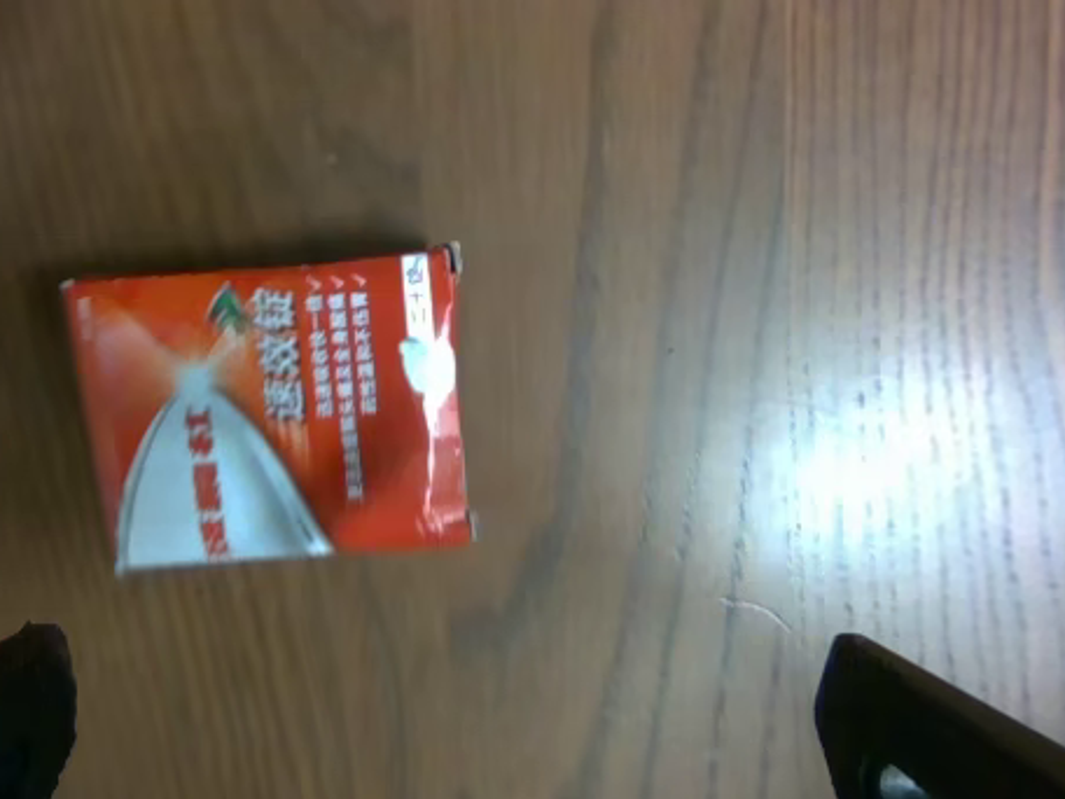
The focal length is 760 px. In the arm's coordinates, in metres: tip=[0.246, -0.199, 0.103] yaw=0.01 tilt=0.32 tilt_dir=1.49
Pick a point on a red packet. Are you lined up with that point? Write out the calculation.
Red packet: pixel (272, 403)
Where the gripper would land: (434, 527)
Offset right in the image: about -0.037 m
Offset up in the image: about 0.028 m
Image right, in the arm's axes = (cos(yaw), sin(yaw)) = (cos(0.01), sin(0.01)) = (1.000, 0.010)
Image up, in the arm's axes = (-sin(yaw), cos(yaw)) = (-0.010, 1.000)
Move = offset right * image right + offset up * image up = -0.037 * (1.000, 0.010) + 0.028 * (-0.010, 1.000) = (-0.037, 0.028) m
New position = tip + move = (0.246, -0.199) + (-0.037, 0.028) = (0.209, -0.171) m
Distance to move = sqrt((-0.037)^2 + 0.028^2) = 0.046 m
Lined up (within 0.02 m)? 0.046 >= 0.02, so no
